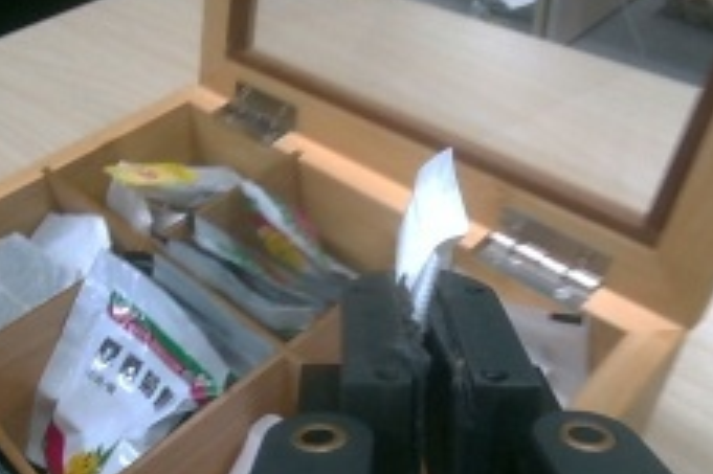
Q1. Along whichever side is longest, how long is the hinge at (526,249)?
A: 0.9 inches
B: 1.4 inches
A1. B

Q2. Before I do anything, I need to know how wide the hinge at (526,249) is. (in inches)
A2. 0.7 inches.

Q3. Now determine: the wooden box or the lid, which is farther from the camera?
A: the lid
B: the wooden box
A3. B

Q4. How far from the camera would you say the hinge at (526,249) is?
A: 8.5 inches
B: 30.8 inches
C: 20.1 inches
D: 13.1 inches
A4. A

